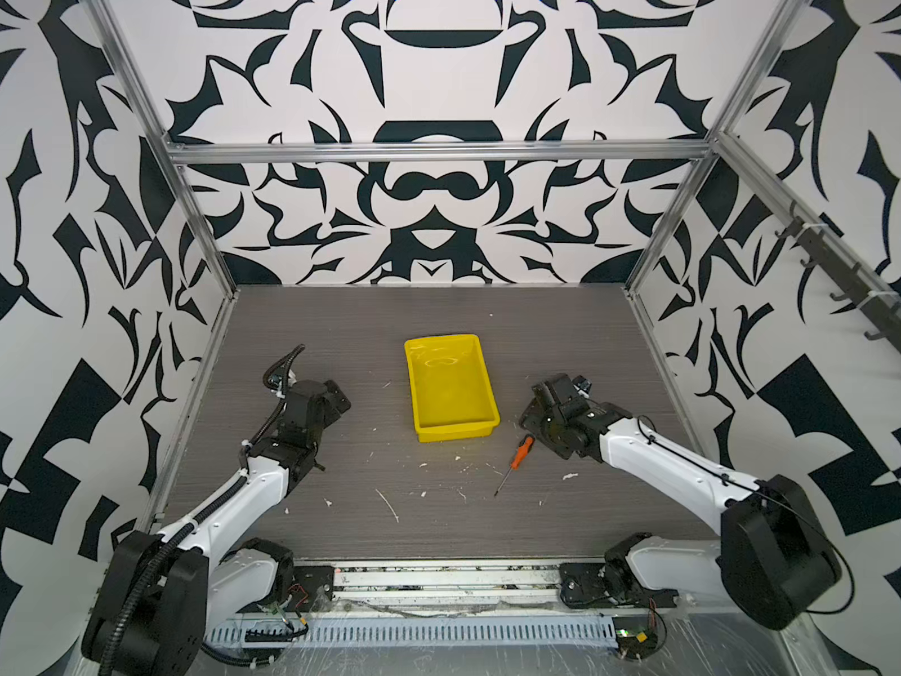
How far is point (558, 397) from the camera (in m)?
0.686
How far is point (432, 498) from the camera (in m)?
0.861
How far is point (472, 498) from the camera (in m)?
0.857
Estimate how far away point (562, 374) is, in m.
0.700
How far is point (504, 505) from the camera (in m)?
0.855
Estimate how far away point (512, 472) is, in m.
0.881
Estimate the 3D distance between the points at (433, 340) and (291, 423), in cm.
44.7
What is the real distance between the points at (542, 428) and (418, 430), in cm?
24.6
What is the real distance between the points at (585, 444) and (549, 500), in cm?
29.3
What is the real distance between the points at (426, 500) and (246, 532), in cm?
41.0
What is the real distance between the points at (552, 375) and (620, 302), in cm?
66.7
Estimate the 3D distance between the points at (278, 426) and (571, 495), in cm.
59.5
